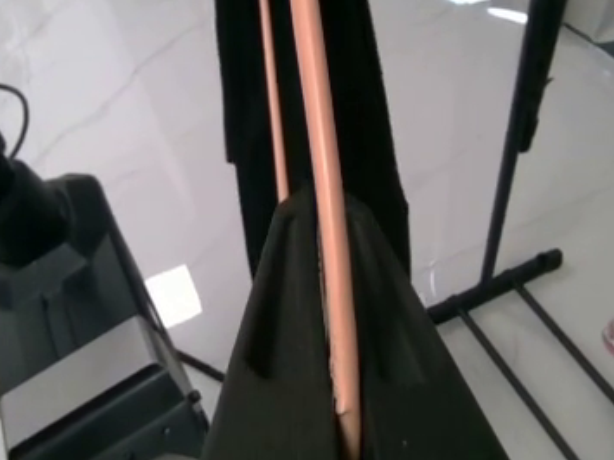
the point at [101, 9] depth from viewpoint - 2.24 m
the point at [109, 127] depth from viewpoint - 1.78 m
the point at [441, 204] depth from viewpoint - 1.45 m
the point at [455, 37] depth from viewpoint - 1.83 m
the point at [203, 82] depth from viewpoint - 1.87 m
